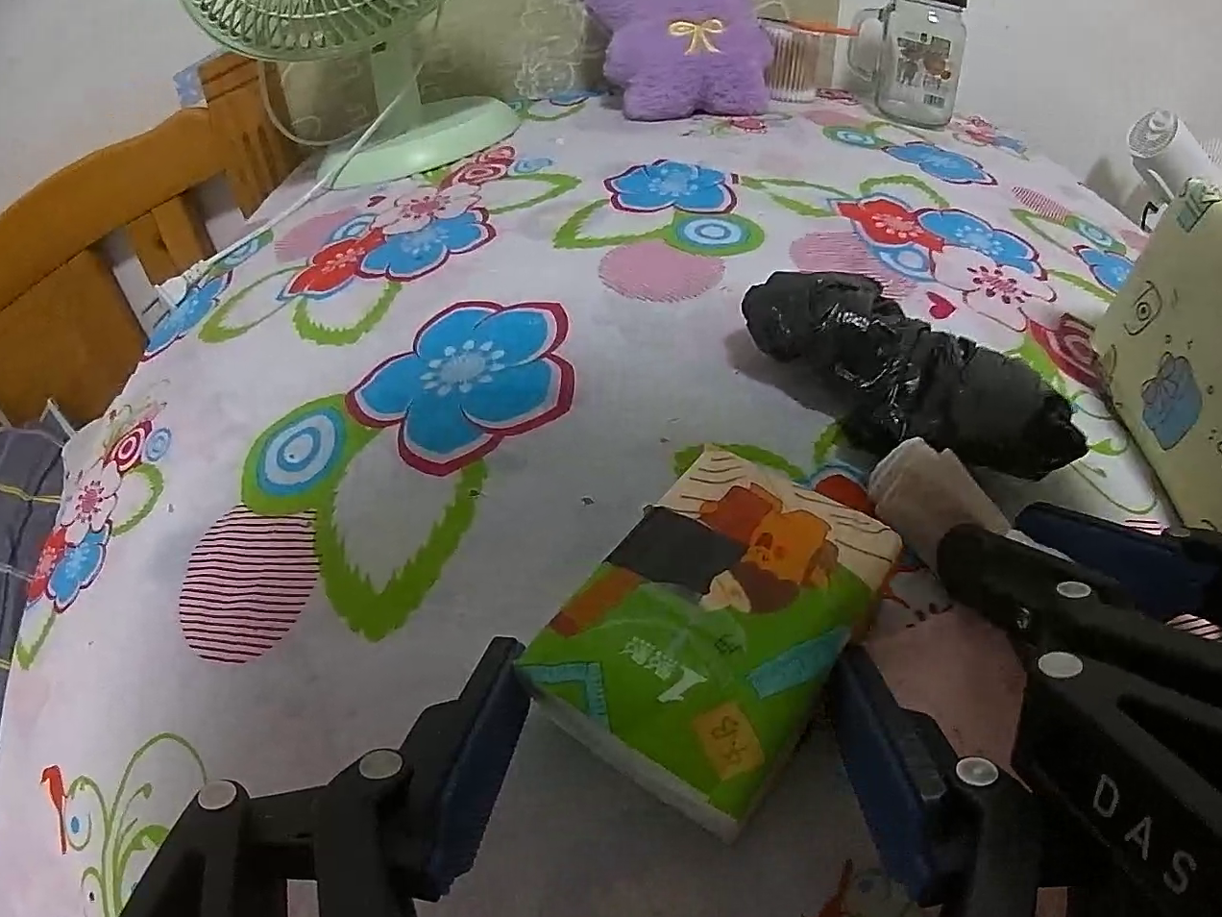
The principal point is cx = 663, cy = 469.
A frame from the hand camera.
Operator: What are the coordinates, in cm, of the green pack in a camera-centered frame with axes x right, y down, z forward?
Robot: (0.3, 2.9, 10.5)
